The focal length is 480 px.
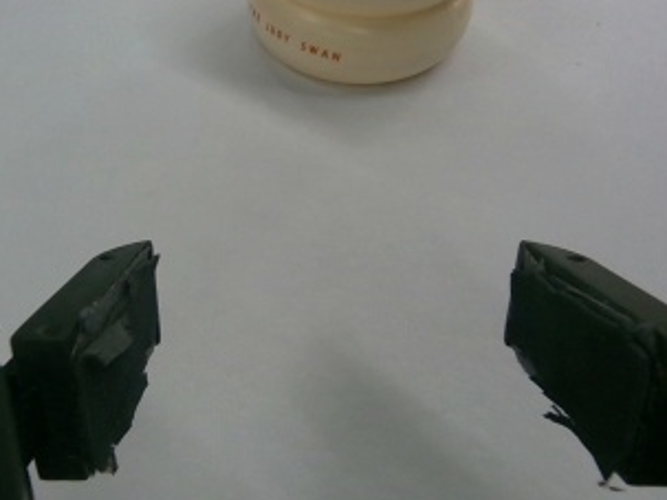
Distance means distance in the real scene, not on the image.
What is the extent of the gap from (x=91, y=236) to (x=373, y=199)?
104 millimetres

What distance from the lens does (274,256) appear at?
164 mm

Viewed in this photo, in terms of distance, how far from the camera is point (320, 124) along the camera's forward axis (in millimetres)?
201

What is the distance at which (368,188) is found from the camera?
0.183 meters

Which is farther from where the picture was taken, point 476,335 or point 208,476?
point 476,335

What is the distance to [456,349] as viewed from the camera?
150mm

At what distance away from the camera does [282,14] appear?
192 millimetres

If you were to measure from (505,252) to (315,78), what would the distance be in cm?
11.3

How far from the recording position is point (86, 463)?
0.218 ft

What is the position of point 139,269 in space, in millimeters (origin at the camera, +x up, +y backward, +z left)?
(-4, -86, 36)

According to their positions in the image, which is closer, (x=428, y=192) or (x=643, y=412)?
(x=643, y=412)

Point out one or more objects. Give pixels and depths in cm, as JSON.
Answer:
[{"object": "cup", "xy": [359, 36], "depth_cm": 18.9}]

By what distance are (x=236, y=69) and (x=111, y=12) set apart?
86 millimetres

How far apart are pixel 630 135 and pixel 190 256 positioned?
0.184m

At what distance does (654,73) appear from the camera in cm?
23.2

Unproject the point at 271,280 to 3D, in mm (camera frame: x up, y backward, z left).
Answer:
(-10, -159, 21)

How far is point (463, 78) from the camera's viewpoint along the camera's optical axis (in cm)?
22.3

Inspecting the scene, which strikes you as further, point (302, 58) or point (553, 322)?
point (302, 58)
